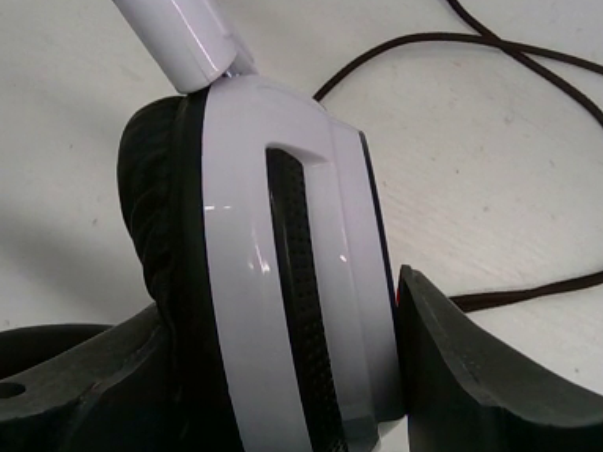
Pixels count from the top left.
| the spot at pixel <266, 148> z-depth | 114 mm |
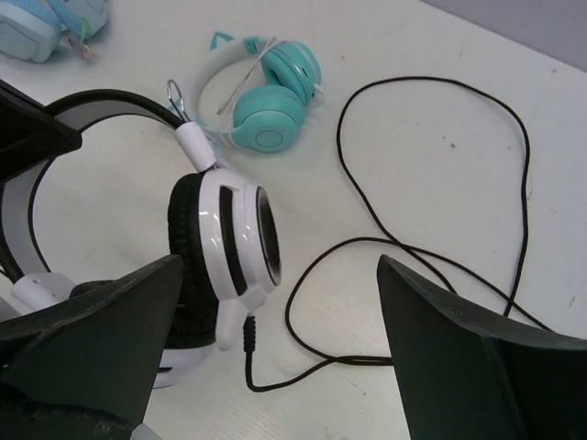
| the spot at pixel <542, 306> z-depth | 400 mm |
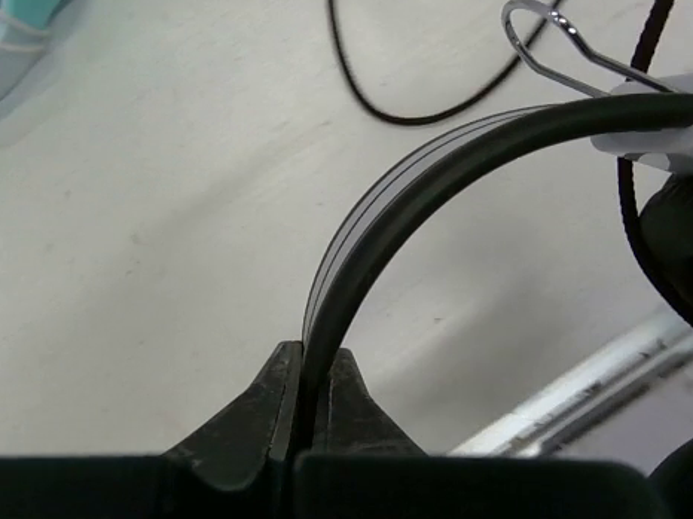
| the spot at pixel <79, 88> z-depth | 324 mm |
